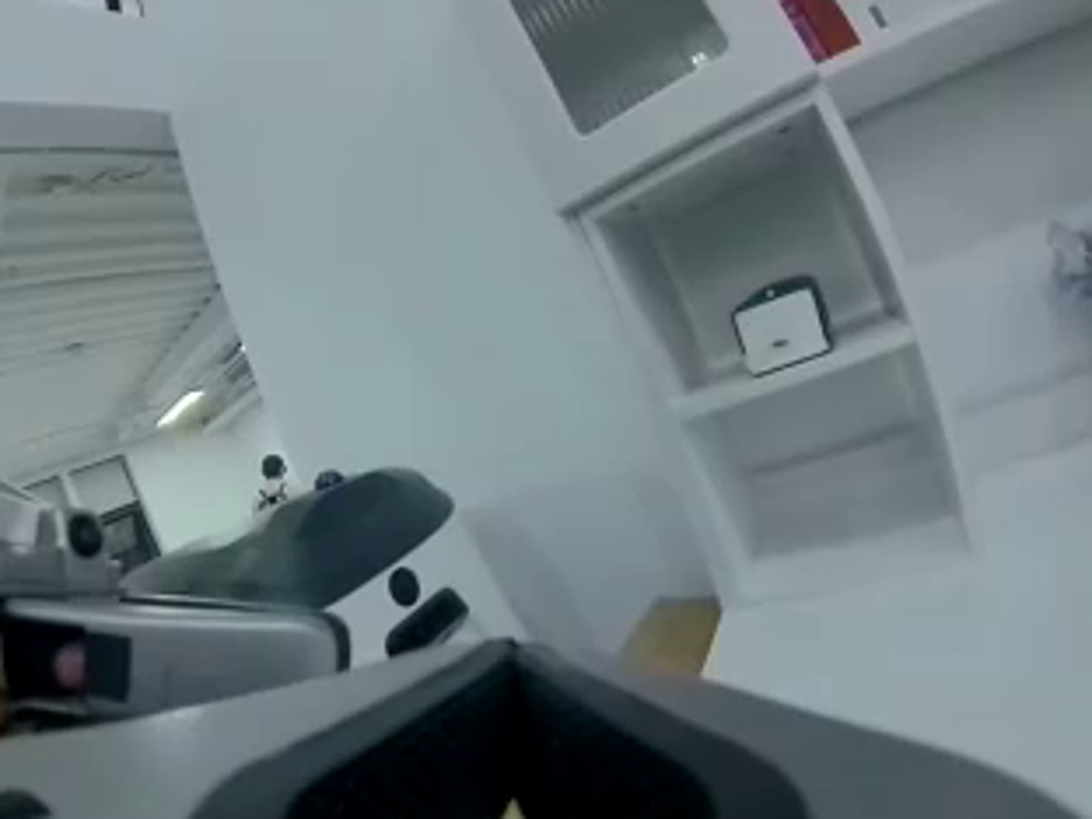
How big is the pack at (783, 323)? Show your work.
Actual size ≈ 9.0 cm
Opposite edges: (739, 339), (822, 311)
Size in pixels = √((822 − 739)² + (339 − 311)²) = 88 px
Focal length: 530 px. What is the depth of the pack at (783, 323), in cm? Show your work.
Distance = focal length × actual size ÷ size in pixels = 530 × 9.0 ÷ 88 = 54.2 cm
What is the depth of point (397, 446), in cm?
117.0
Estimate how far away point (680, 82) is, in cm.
47.0
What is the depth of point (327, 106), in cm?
104.5
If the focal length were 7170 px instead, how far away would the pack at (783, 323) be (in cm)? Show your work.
Distance = focal length × actual size ÷ size in pixels = 7170 × 9.0 ÷ 88 = 733.3 cm
